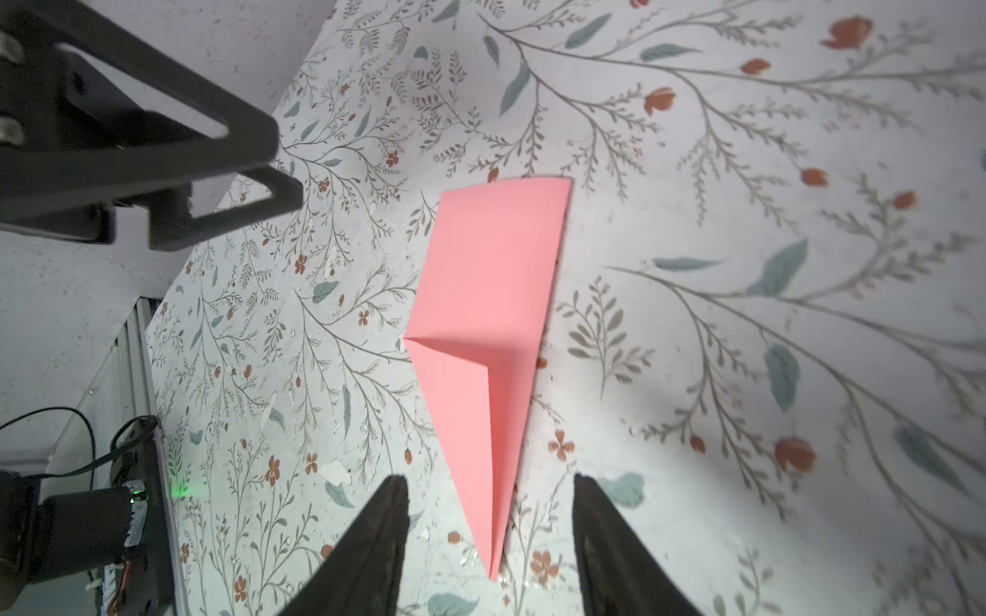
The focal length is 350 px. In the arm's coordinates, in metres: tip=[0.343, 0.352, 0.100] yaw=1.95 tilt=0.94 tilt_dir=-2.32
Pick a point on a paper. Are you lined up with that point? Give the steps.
Paper: at (484, 289)
Spot straight below the gripper: (574, 470)
Error right in the image ≈ -0.046 m
Error up in the image ≈ 0.093 m
Image right, in the arm's axes = (cos(yaw), sin(yaw)) = (cos(1.95), sin(1.95)) = (-0.370, 0.929)
Image up, in the arm's axes = (-sin(yaw), cos(yaw)) = (-0.929, -0.370)
Move = error right × image right + error up × image up = -0.046 × (-0.370, 0.929) + 0.093 × (-0.929, -0.370) = (-0.069, -0.077) m
New position = tip + move = (0.343, 0.352) + (-0.069, -0.077) = (0.274, 0.275) m
Length of the move = √((-0.069)² + (-0.077)²) = 0.103 m
Lined up (within 0.02 m)? 0.103 ≥ 0.02, so no
